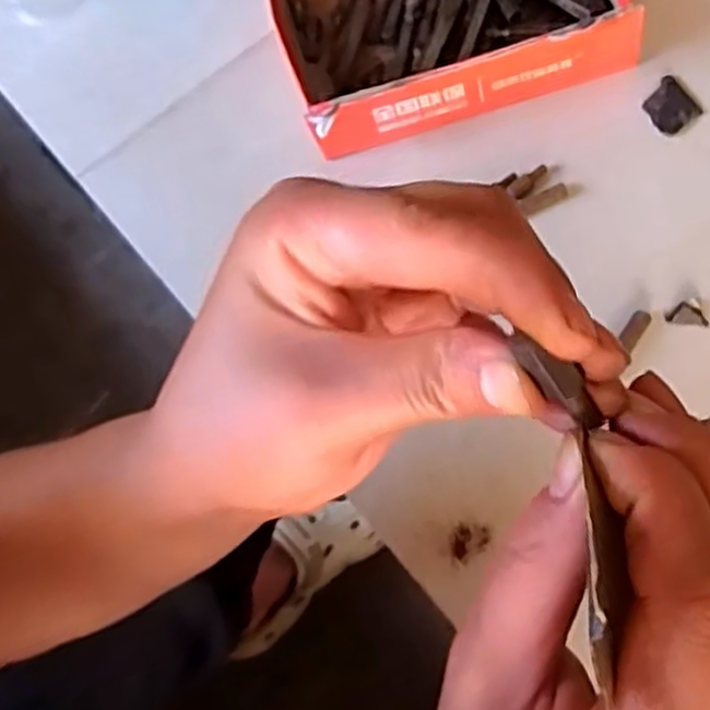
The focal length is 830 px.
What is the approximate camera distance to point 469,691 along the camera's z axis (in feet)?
0.590

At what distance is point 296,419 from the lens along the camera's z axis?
19.6 cm

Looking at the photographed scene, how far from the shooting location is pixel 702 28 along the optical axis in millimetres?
511

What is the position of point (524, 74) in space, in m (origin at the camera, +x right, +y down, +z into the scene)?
(0.108, -0.174, 0.502)

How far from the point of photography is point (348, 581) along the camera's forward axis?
3.173 ft

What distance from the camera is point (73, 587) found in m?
0.313

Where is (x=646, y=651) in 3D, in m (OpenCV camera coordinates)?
(0.052, 0.053, 0.139)

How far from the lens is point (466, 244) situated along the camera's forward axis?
168mm

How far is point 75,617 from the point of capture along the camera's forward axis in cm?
34.3

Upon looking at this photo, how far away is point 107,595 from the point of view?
1.055 feet

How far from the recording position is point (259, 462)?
0.211 meters

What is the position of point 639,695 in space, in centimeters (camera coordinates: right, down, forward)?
(5.1, 6.1, 13.8)
